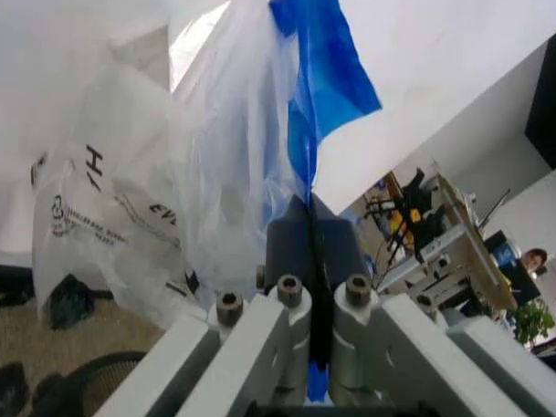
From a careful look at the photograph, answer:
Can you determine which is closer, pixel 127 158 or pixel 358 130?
pixel 127 158

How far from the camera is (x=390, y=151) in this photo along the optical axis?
65.9 cm

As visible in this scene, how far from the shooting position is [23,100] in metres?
0.293

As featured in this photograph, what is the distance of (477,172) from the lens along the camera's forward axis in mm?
4812

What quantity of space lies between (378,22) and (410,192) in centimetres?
296.5

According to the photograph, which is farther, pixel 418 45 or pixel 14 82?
pixel 418 45

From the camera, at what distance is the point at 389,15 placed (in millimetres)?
402

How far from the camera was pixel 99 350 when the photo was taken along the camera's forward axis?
534 millimetres

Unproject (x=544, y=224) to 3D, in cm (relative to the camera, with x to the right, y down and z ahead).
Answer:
(386.0, 17.9, 419.7)

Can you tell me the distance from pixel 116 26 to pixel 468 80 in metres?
0.622

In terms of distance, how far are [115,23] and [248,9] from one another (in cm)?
12.7

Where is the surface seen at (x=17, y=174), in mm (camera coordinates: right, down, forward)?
(-300, -29, 340)

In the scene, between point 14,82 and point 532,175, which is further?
point 532,175

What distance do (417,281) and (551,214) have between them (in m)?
3.212

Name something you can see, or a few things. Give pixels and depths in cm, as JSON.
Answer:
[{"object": "blue strip", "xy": [309, 154], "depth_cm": 12.9}]

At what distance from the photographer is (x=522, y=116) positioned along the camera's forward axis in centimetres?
458.9

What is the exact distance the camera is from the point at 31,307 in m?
0.478

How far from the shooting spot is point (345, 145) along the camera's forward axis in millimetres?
573
